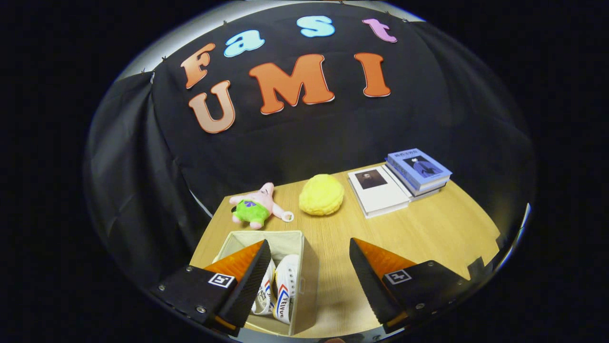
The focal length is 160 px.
[request] The white book at (378, 190) is how far from the camera?
[reply] 529 millimeters.
[request] What distance is the round yellow plush at (321, 194) from the camera at?
[reply] 492 millimeters.
[request] what depth is pixel (281, 259) at
[reply] 364 millimeters.
[request] delta depth the wooden table at (428, 228) vs the open beige fabric storage box at (304, 257)?
[reply] 105 millimeters.
[request] What's nearer the camera in this picture, pixel (392, 222) or pixel (398, 269)?
[reply] Pixel (398, 269).
